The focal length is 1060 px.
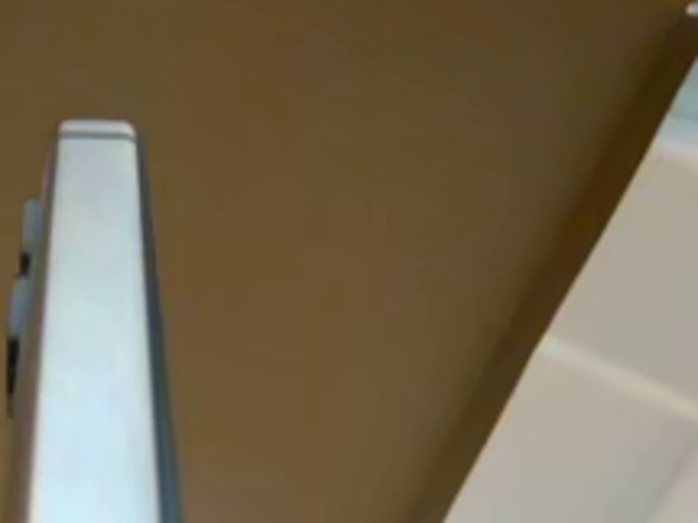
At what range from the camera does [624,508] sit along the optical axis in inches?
115.01

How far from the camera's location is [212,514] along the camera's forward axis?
1.020 m

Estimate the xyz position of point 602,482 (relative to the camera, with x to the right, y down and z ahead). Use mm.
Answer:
(633, 577, 2893)

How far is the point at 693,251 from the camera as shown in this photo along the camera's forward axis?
8.789ft

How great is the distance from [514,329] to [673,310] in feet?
5.693

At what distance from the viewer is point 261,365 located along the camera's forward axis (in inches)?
39.63

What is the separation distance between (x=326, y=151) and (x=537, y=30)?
214 mm

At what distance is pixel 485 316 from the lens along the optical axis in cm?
105.6

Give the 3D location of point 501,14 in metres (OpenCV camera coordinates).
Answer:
(0.126, -0.215, 1.019)

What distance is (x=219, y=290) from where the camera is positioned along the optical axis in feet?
3.228

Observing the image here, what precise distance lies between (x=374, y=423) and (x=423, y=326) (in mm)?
104

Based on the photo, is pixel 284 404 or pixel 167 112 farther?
pixel 284 404

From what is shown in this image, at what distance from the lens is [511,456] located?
9.333ft

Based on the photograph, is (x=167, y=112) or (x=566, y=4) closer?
(x=167, y=112)

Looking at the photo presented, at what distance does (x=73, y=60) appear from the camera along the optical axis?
0.919 metres

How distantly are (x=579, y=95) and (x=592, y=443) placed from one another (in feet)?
6.423

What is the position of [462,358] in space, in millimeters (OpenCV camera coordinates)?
(103, 95, 1056)

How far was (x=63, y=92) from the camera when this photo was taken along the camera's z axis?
3.020 feet

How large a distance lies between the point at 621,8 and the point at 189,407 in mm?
534

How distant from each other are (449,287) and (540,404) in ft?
6.055
